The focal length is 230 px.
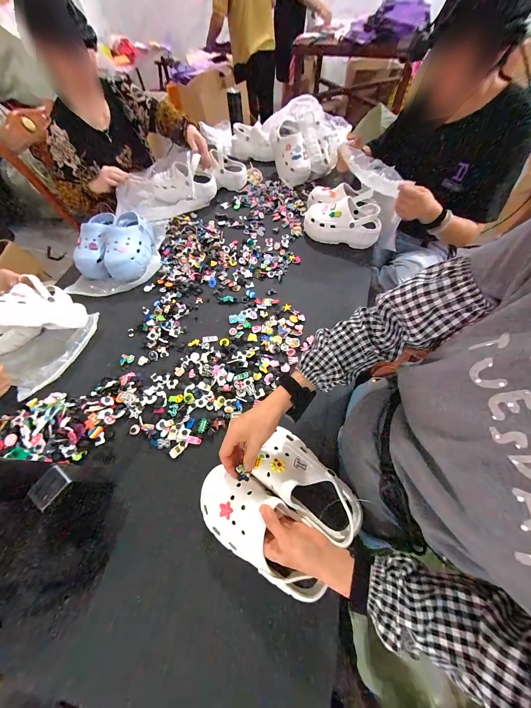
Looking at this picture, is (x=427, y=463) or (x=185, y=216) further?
(x=185, y=216)

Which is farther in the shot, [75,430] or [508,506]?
[75,430]

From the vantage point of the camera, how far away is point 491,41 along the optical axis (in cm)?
59.8

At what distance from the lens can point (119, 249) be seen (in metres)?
0.702

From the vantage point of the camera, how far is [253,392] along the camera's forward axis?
0.566m

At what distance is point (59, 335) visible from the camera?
0.643 meters

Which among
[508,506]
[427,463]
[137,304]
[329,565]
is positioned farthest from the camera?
[137,304]

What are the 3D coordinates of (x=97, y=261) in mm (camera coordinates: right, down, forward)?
(-510, -281, 713)

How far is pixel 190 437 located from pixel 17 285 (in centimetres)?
54.3

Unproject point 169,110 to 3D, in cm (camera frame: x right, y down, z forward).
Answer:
(-37.1, -94.1, 90.6)

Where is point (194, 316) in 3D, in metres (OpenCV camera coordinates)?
(-0.207, -0.108, 0.681)

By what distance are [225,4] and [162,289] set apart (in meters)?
2.106

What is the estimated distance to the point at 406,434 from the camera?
305 mm

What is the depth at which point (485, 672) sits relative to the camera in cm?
21.9

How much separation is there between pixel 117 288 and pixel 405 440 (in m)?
0.818

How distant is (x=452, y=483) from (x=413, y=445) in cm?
6.2

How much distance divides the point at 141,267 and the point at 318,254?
0.572m

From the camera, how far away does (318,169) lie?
0.952m

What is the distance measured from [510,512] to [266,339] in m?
0.514

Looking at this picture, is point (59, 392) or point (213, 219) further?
point (213, 219)

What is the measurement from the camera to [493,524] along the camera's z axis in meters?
0.185

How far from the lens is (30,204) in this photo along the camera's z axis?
5.802ft

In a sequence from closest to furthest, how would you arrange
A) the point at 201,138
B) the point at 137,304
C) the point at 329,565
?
the point at 329,565 → the point at 137,304 → the point at 201,138
